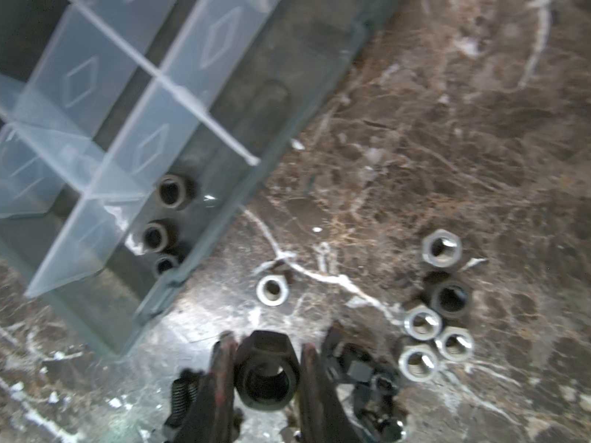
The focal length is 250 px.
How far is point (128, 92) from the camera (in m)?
0.188
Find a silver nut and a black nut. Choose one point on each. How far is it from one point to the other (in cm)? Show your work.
Silver nut: at (441, 243), depth ≈ 16.4 cm
Black nut: at (266, 375), depth ≈ 9.0 cm
Gap in the image plane ≈ 12.2 cm
Depth gap = 16.4 - 9.0 = 7.4 cm
Distance = √(gap in the image plane² + depth gap²) = √(12.2² + 7.4²) = 14.3 cm
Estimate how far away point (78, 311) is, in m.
0.163
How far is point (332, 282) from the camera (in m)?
0.178
